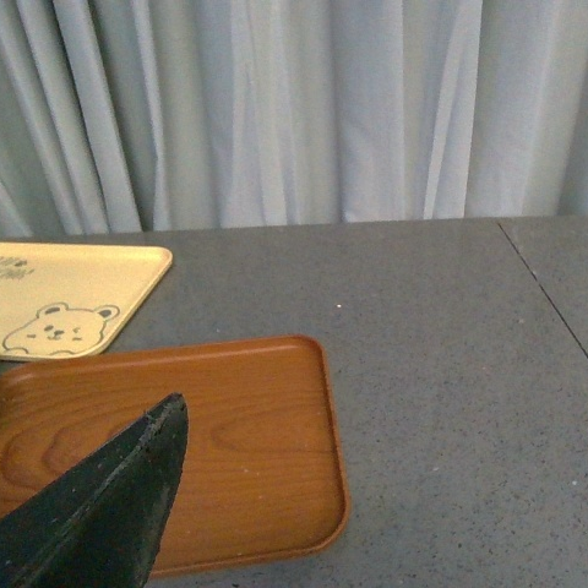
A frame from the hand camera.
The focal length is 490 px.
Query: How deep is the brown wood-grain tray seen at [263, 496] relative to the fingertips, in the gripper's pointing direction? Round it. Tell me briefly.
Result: 15 cm along the approach axis.
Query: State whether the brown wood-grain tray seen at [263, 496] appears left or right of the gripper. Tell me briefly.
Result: Left, that's it.
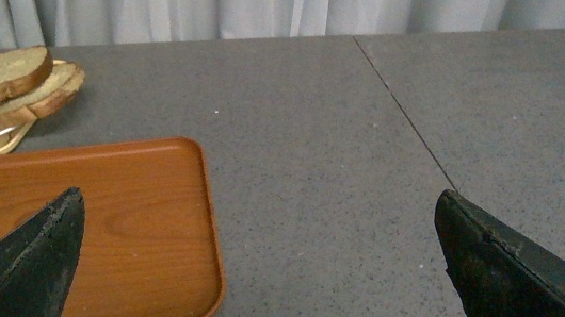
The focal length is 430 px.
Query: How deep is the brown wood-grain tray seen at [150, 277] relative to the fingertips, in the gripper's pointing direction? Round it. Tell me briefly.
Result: 15 cm along the approach axis.
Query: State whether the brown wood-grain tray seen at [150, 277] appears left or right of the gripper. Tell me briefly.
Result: Left, that's it.
